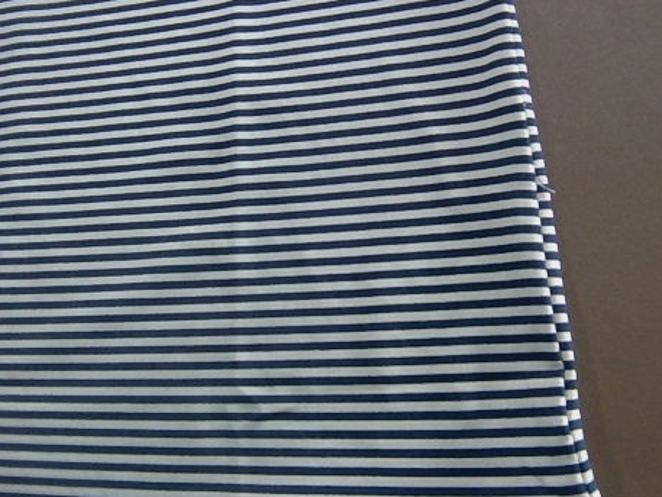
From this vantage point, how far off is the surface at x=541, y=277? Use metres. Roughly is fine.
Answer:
I'd estimate 0.23 metres.
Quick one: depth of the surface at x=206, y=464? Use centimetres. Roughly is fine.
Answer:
Depth: 25 centimetres.
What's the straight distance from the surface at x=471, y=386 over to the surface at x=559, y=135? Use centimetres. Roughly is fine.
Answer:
~10 centimetres
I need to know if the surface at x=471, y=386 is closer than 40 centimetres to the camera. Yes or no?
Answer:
yes
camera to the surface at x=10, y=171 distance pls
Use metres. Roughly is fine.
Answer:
0.30 metres or so.
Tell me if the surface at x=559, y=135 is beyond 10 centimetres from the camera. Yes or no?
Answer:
yes
